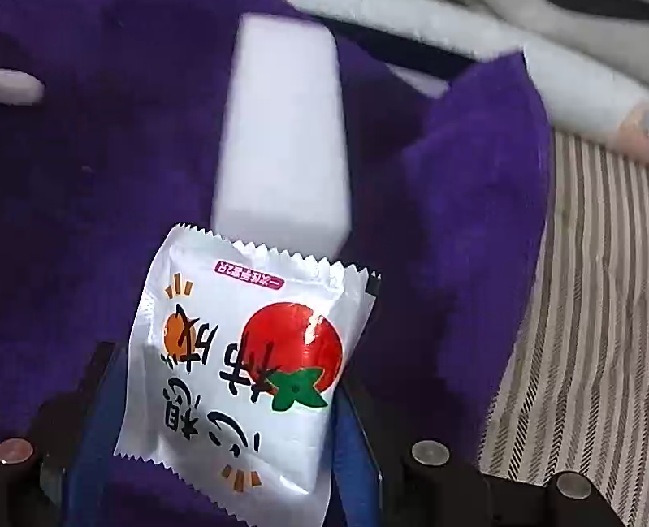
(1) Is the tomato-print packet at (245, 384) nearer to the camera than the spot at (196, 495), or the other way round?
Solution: Closer: the tomato-print packet at (245, 384)
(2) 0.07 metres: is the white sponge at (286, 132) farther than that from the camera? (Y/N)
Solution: Y
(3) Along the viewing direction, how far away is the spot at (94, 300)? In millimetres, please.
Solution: That's 157 millimetres.
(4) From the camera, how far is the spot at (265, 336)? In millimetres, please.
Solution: The camera is 102 millimetres from the spot at (265, 336).
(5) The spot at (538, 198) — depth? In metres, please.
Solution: The depth is 0.147 metres.
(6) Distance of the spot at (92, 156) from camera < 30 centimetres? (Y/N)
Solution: Y
